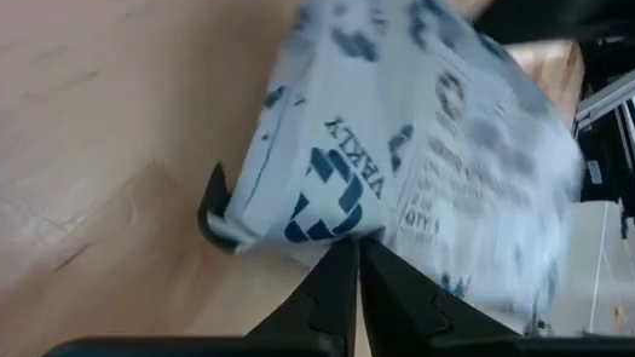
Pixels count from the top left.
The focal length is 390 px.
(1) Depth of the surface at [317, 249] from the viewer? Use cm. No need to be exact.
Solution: 11 centimeters
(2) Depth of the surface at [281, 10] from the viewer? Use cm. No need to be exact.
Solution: 16 centimeters
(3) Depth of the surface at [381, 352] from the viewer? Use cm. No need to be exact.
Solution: 8 centimeters
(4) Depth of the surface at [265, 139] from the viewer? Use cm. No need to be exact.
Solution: 10 centimeters
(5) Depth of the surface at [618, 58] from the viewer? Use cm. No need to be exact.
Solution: 49 centimeters
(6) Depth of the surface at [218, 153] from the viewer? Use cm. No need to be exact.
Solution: 13 centimeters
